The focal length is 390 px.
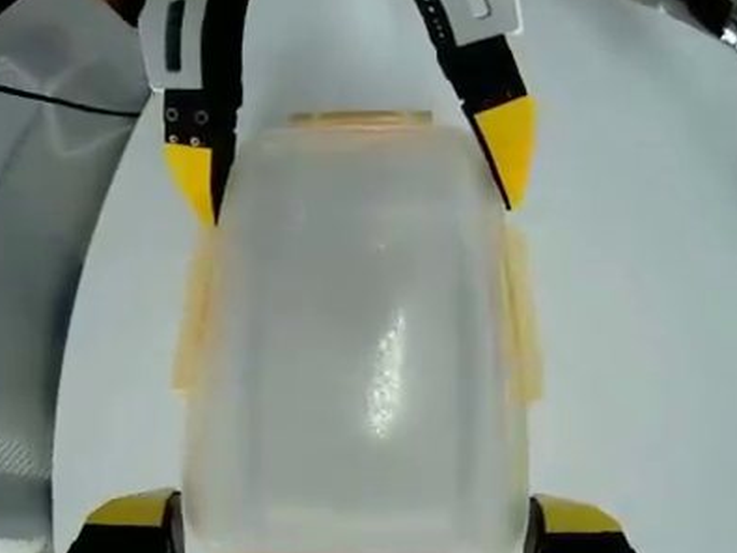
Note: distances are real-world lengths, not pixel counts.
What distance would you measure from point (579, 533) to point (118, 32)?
0.480 metres

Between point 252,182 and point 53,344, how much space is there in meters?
0.201

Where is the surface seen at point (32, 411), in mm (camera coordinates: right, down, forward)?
(-225, 83, 181)

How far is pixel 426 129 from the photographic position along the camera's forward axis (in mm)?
177

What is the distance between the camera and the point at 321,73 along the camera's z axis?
0.300 m

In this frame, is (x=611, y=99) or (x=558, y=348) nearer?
(x=558, y=348)

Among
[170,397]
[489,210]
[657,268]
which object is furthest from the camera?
[657,268]

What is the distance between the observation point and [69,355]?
7.85 inches

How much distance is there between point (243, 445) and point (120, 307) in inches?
5.81

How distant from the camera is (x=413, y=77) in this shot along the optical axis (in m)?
0.294

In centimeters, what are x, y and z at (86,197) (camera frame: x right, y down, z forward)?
(-23.3, -7.5, 26.6)

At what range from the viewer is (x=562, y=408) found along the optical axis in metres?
0.180

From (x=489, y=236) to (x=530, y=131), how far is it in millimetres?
49

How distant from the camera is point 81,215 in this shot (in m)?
0.260

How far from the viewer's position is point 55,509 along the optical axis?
0.153 meters

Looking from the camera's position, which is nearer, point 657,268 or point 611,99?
point 657,268

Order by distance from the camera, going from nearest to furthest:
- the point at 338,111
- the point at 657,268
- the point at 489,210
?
the point at 489,210 → the point at 657,268 → the point at 338,111

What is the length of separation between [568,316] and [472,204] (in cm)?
9.5

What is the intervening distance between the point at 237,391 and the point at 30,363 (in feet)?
0.635

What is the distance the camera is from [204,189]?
0.148 metres

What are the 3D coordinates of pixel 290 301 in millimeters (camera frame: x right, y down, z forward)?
(-29, 9, 146)

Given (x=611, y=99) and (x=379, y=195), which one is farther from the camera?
(x=611, y=99)

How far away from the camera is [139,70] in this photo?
31.8 cm
